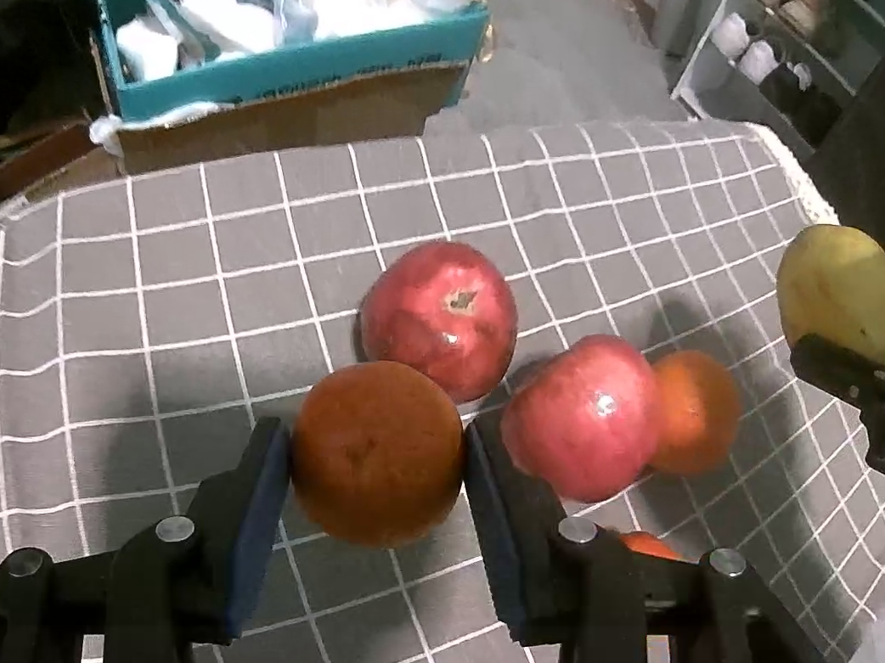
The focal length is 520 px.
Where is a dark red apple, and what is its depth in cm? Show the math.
Location: (439, 315)
Opposite edges: (376, 281), (513, 349)
Span in pixels = √((513 − 376)² + (349 − 281)²) = 153 px
Physical span ≈ 6.2 cm
Depth = focal length × physical span ÷ span in pixels = 520 × 6.2 ÷ 153 = 21.1 cm
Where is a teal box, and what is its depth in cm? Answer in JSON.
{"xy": [288, 70], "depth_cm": 39.5}
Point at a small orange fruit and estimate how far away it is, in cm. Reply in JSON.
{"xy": [698, 396], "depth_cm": 20.3}
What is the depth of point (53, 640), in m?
0.053
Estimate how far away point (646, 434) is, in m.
0.176
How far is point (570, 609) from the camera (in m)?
0.063
